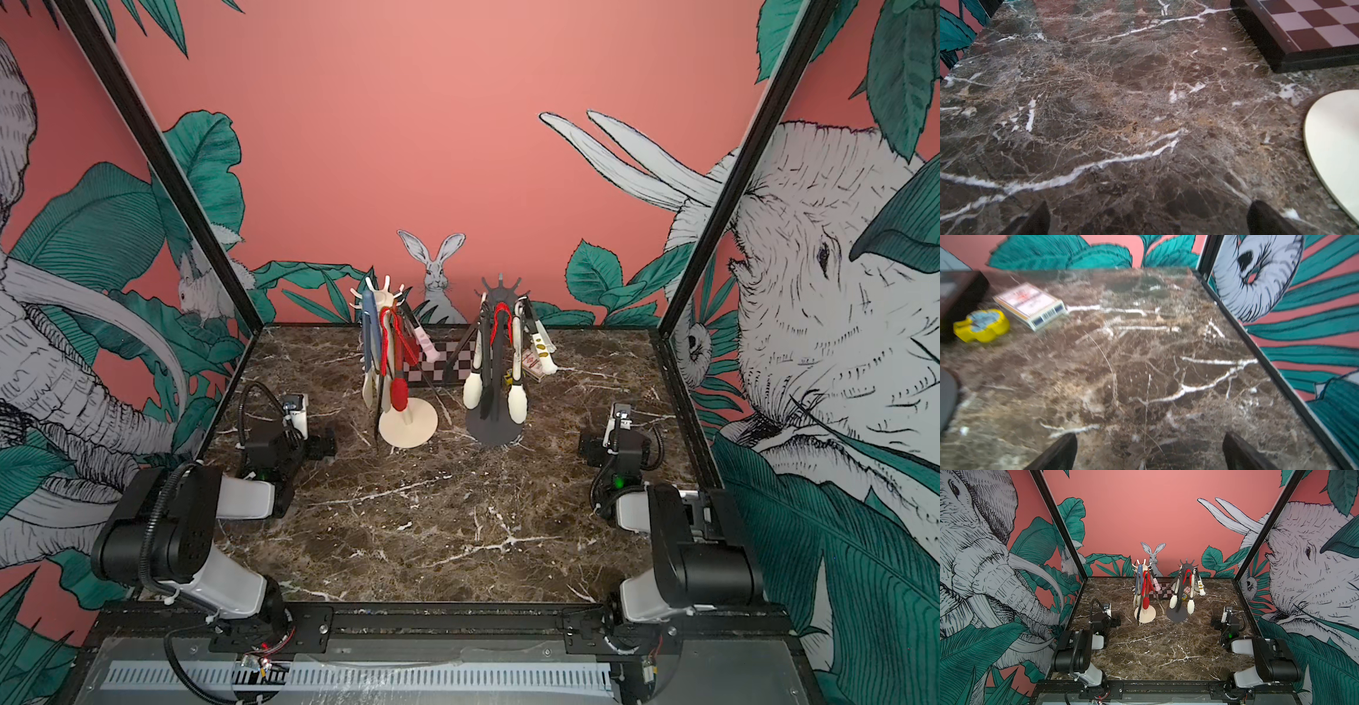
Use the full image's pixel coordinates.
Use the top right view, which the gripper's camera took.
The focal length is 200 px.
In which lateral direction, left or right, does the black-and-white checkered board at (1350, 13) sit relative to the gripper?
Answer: right
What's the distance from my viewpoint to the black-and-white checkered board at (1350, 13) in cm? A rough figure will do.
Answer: 24
